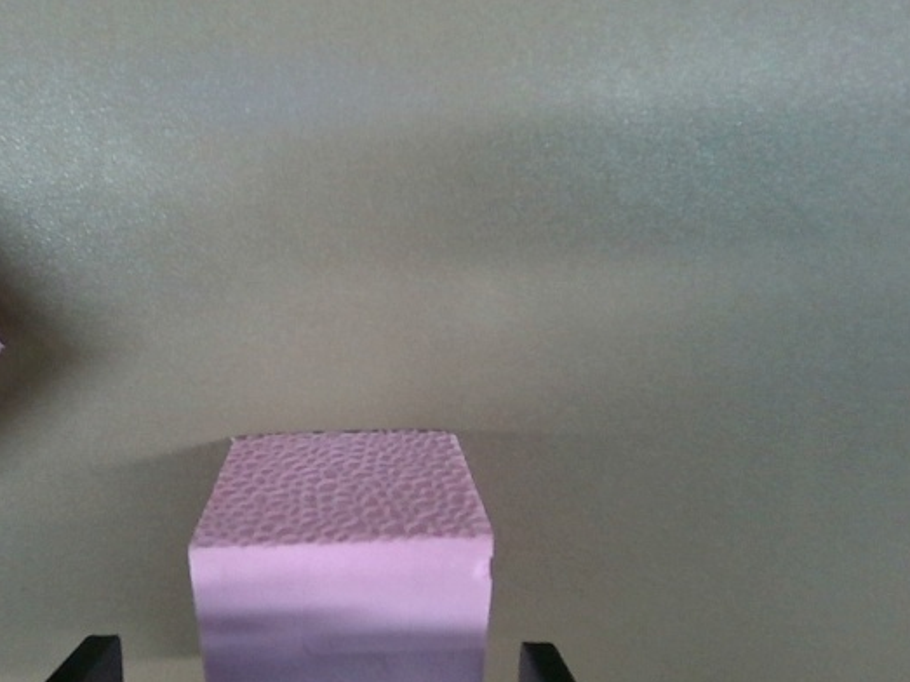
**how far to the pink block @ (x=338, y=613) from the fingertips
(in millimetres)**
approximately 38 millimetres

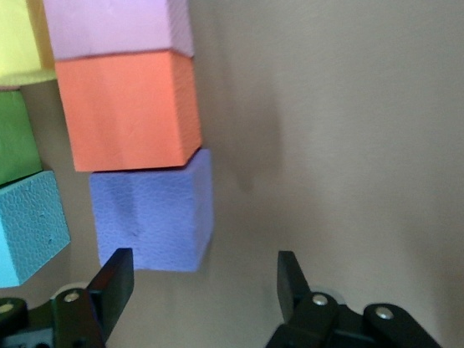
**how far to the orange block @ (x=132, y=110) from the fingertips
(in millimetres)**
approximately 91 millimetres

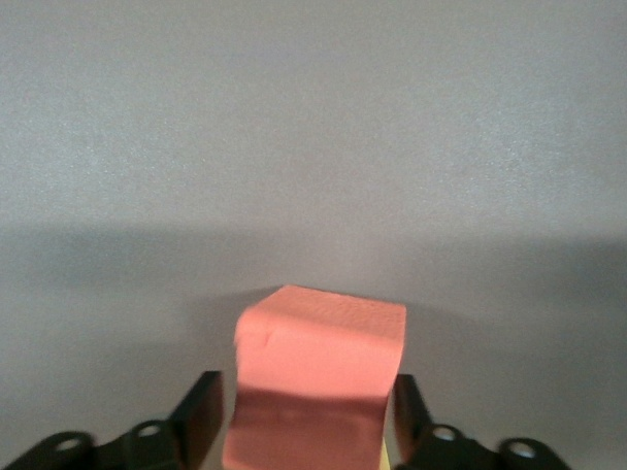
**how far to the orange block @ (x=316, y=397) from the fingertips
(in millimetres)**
approximately 27 millimetres

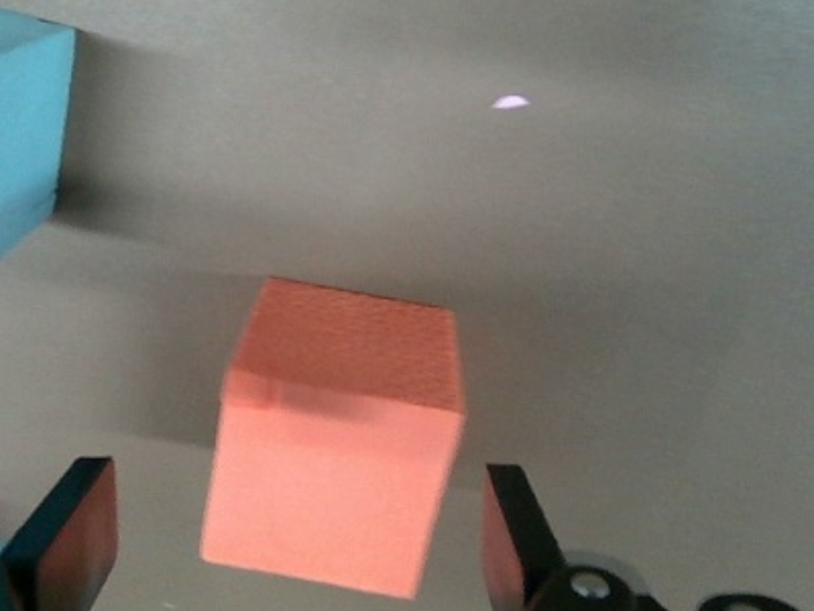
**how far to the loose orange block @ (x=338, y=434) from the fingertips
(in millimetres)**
approximately 37 millimetres

